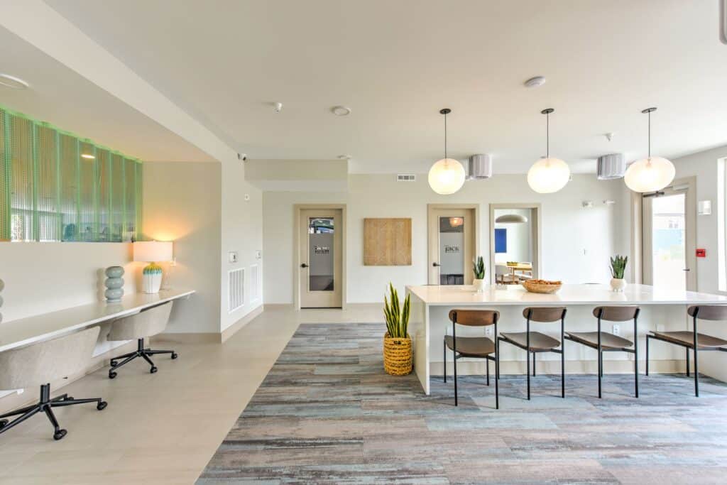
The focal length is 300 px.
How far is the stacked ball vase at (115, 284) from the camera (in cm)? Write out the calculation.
Edge pixels: (114, 265), (113, 302)
True span ≈ 39.0 cm
Span in the image = √((114 − 113)² + (302 − 265)²) = 37 px
Depth = focal length × true span / span in the image = 300 × 39.0 / 37 = 316.2 cm
